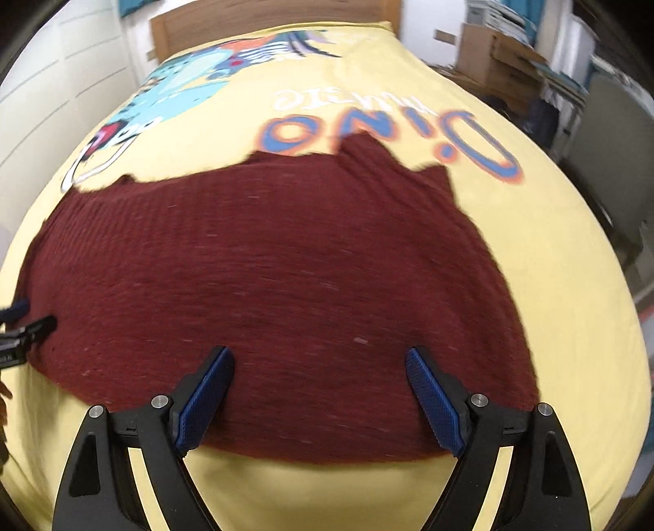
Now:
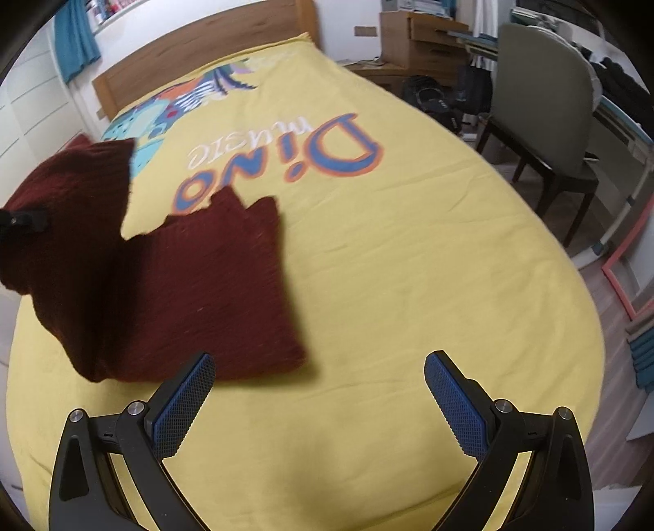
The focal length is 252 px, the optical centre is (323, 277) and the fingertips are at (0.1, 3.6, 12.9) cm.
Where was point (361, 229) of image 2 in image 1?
[536, 254]
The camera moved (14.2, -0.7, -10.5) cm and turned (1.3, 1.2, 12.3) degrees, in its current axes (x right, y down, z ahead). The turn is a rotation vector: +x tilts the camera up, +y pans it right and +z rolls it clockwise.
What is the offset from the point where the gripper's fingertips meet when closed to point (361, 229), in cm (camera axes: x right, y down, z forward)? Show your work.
Same point in image 1: (536, 254)
Lens distortion: too large to triangulate
Estimated depth ≈ 27.9 cm
Right of the camera = (x − centre x) × depth ÷ focal length = (361 − 323) × 27.9 ÷ 252 = 4.2 cm
Down from the camera = (y − centre y) × depth ÷ focal length = (229 − 277) × 27.9 ÷ 252 = -5.3 cm
Offset = (right, down, depth) − fingertips = (4.2, -5.3, 27.9) − (0.1, 3.6, 12.9) = (4.1, -8.9, 15.0) cm
If I closed now, would that point be between the fingertips? no
